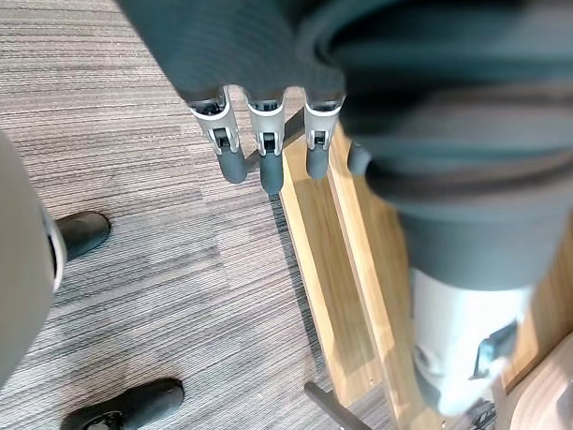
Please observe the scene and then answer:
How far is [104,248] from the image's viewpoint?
49.0 cm

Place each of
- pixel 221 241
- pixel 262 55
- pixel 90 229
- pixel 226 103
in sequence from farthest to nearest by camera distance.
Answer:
1. pixel 221 241
2. pixel 90 229
3. pixel 226 103
4. pixel 262 55

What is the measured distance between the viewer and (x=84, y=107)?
49.3cm

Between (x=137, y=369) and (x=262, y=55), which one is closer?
(x=262, y=55)

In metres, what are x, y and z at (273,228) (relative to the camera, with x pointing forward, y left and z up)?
(0.642, 0.029, -0.030)

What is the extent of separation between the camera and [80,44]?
0.497 metres

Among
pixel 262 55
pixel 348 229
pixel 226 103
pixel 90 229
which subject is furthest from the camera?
pixel 90 229

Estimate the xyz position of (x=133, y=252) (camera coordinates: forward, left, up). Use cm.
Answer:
(50.9, 27.5, -6.8)

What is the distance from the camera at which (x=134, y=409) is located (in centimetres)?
47.0

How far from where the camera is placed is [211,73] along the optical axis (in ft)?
0.249

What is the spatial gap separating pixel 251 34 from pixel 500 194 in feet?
0.191

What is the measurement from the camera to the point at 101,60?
51.0cm

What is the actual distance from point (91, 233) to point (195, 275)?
18.8 cm

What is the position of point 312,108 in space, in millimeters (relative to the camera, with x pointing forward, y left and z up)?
(122, -11, 46)

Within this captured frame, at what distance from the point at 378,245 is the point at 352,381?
0.359m

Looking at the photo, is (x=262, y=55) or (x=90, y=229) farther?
(x=90, y=229)

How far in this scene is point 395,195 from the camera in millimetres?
62

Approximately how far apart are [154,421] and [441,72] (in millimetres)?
646

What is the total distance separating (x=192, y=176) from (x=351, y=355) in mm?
488

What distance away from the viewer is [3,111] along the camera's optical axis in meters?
0.443

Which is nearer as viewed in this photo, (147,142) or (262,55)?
(262,55)

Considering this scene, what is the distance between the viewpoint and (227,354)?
56.9cm

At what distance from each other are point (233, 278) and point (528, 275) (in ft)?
1.866
